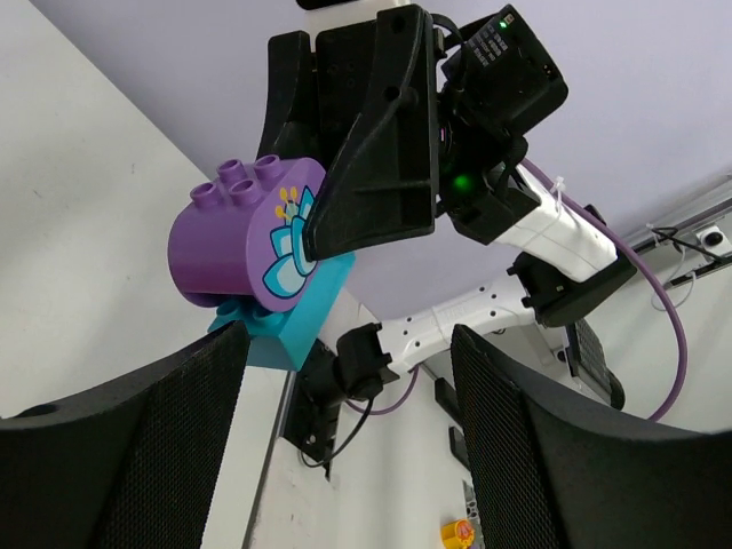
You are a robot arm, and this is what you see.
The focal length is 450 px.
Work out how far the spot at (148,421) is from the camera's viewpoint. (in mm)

About 84 millimetres from the camera.

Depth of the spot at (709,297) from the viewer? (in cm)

Depth: 100.7 centimetres.

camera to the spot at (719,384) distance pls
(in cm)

About 113.7 centimetres.

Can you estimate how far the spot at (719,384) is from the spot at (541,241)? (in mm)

It's about 1075 millimetres.

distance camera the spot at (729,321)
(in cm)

The depth is 103.5 centimetres.

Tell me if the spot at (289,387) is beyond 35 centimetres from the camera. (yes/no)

yes

